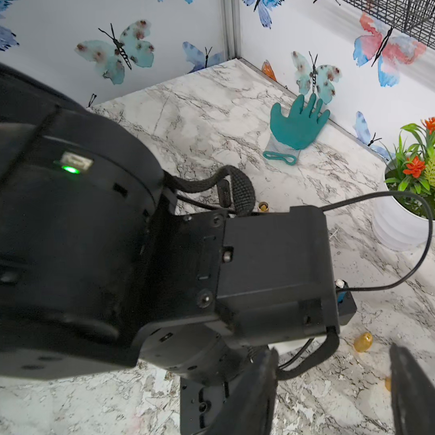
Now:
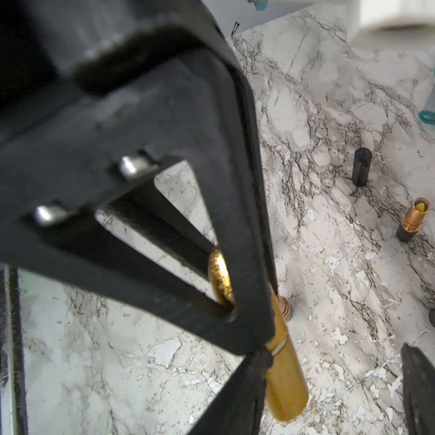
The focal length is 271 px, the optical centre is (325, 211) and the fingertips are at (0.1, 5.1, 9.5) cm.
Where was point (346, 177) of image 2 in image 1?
[215, 203]
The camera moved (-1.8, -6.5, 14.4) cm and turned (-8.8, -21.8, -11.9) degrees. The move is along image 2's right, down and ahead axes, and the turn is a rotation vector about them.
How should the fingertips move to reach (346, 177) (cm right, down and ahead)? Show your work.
In image 1: (215, 203)
Lens distortion: small, but non-square pixels can throw off triangulation
Depth ≈ 33.7 cm
Right of the camera ≈ 2.6 cm
Down from the camera ≈ -3.9 cm
From the fingertips = (right, down, depth) - fingertips = (2.6, -3.9, 33.7) - (0.1, 5.1, 9.5) = (2.5, -9.0, 24.2) cm
Between the fingers? no
